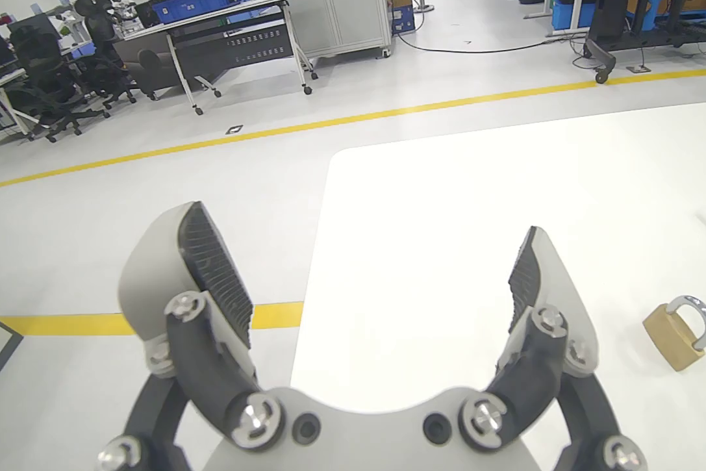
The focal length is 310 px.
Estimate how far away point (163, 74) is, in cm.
319.9
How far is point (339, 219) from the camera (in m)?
0.42
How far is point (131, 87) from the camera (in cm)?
370.7
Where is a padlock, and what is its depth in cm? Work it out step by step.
Location: (672, 336)
Edge pixels: (665, 304), (703, 355)
Size in pixels = √((703 − 665)² + (355 − 304)²) = 64 px
Physical size ≈ 4.5 cm
Distance from the camera = focal length × physical size ÷ size in pixels = 310 × 4.5 ÷ 64 = 21.8 cm
